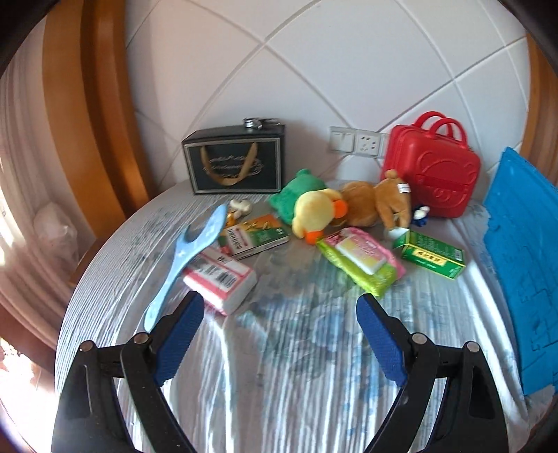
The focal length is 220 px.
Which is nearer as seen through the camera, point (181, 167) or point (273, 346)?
point (273, 346)

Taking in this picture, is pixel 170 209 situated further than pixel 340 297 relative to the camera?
Yes

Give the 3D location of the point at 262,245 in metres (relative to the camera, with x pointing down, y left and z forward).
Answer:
(0.020, 0.030, 0.428)

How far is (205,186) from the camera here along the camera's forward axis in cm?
58.8

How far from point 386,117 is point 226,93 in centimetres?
47.3

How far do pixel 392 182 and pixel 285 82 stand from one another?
0.39 metres

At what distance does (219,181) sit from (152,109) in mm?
364

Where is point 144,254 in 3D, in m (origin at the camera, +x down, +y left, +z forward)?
(0.046, 0.316, 0.435)

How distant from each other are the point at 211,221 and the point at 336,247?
0.23 meters

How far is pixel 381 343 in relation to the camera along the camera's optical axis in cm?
7.8

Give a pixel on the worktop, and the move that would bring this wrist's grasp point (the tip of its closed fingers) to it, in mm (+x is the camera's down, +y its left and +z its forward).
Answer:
(286, 366), offset (155, -13, 139)

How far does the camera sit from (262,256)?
0.43 meters

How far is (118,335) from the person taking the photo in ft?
0.93

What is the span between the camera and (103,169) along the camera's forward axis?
0.51 meters

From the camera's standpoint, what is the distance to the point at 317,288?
1.217 ft

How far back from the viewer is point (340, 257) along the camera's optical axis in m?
0.38

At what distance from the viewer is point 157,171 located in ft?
2.24

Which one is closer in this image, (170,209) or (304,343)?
(304,343)
